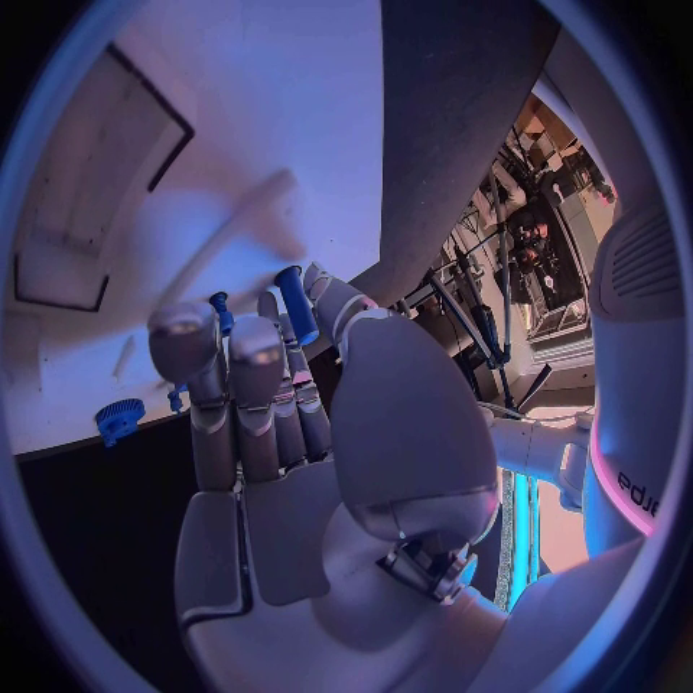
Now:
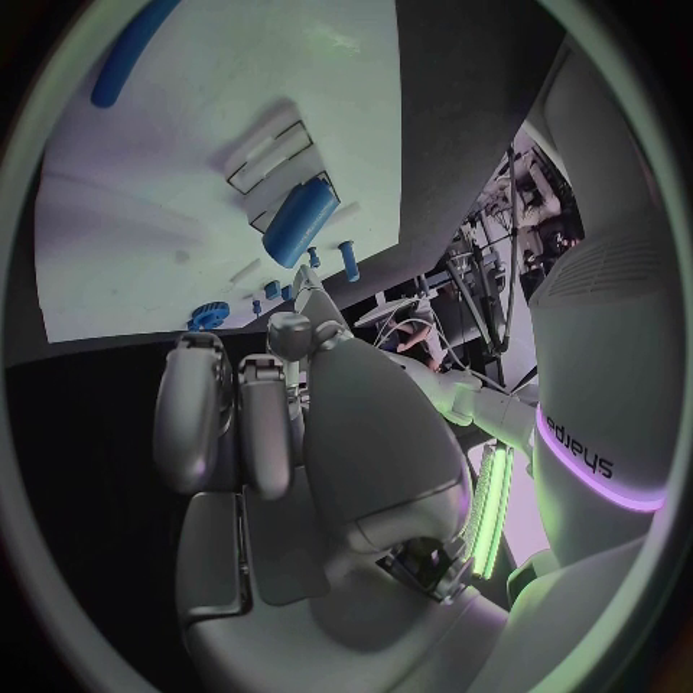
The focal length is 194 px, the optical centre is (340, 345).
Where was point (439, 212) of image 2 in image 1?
[435, 204]
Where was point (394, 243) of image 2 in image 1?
[375, 261]
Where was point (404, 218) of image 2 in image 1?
[387, 216]
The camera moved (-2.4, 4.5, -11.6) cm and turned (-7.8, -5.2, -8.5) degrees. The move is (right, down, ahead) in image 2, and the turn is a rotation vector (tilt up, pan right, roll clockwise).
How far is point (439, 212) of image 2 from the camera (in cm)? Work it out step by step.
Same point in image 1: (435, 204)
Lens distortion: too large to triangulate
Depth by eye: about 26.1 cm
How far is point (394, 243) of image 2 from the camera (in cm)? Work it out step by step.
Same point in image 1: (375, 261)
Lens distortion: too large to triangulate
Depth by eye: about 32.6 cm
